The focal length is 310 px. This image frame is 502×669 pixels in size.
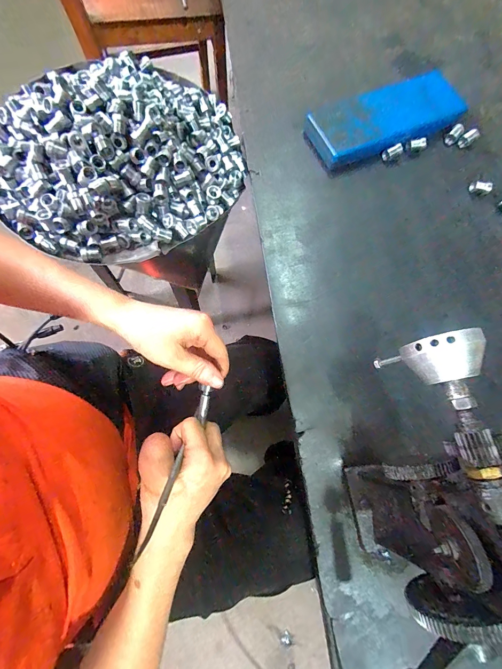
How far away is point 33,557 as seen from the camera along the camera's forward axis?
0.220 m

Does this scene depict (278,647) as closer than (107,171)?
No

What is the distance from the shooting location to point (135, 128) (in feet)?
1.382

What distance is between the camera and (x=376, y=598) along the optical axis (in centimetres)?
31.1

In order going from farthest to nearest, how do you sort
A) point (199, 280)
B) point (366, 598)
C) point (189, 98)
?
point (199, 280) > point (189, 98) > point (366, 598)

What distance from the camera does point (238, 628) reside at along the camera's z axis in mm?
774

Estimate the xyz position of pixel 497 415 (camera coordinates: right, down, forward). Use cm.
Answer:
(29.6, 9.8, 36.7)

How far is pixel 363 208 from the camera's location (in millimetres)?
445

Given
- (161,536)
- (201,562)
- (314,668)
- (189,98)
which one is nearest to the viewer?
(161,536)

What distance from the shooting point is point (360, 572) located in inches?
12.53

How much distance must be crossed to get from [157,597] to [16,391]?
254 millimetres

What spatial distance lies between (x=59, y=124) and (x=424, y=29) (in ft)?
2.090

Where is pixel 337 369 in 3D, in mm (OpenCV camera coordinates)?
(107, 44, 378)

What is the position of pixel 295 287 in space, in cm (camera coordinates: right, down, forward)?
(5.9, -6.2, 40.7)

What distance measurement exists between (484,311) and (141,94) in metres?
0.566

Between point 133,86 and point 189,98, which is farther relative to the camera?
point 189,98

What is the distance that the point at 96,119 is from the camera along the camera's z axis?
405 millimetres

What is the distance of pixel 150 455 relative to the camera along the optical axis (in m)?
0.272

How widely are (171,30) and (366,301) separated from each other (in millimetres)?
875

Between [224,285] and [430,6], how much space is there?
76.6 centimetres

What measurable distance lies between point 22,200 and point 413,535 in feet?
2.077

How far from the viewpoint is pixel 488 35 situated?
0.547 metres

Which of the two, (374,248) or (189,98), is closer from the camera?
(374,248)
